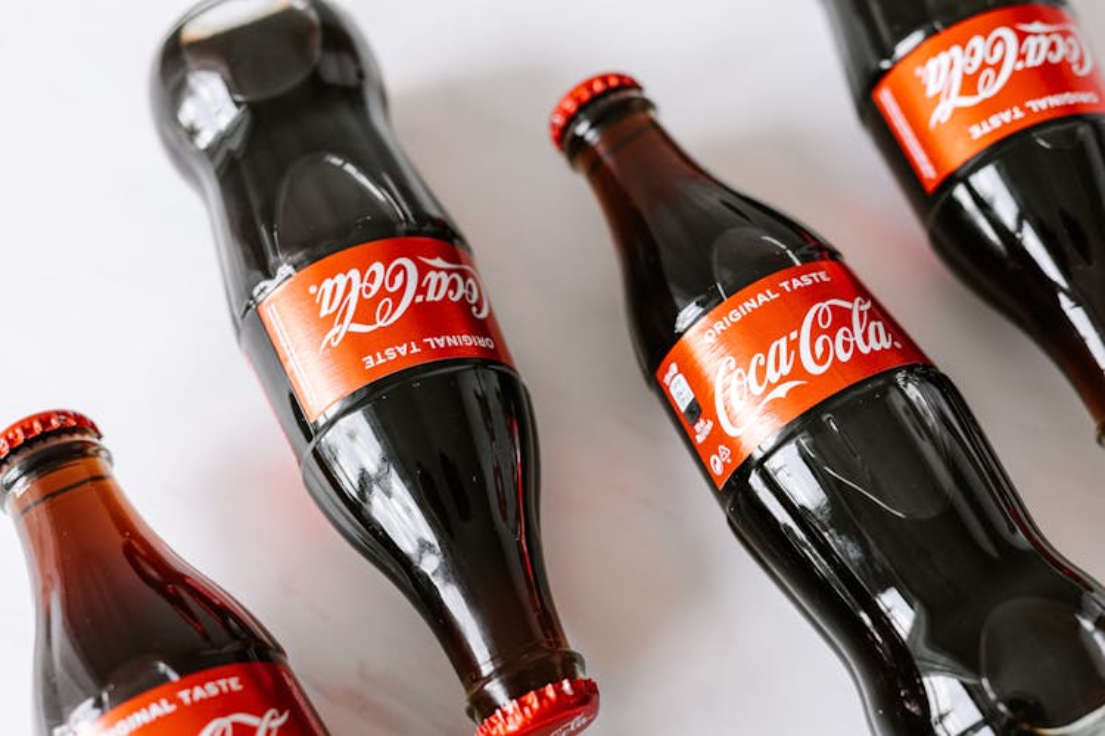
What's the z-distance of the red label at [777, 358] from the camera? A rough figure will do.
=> 50 cm, roughly.
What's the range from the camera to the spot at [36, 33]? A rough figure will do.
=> Depth: 63 cm.
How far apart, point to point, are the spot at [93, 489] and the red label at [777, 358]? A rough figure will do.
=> ~19 cm
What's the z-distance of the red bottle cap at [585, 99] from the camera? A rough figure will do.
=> The camera is 55 cm from the red bottle cap at [585, 99].
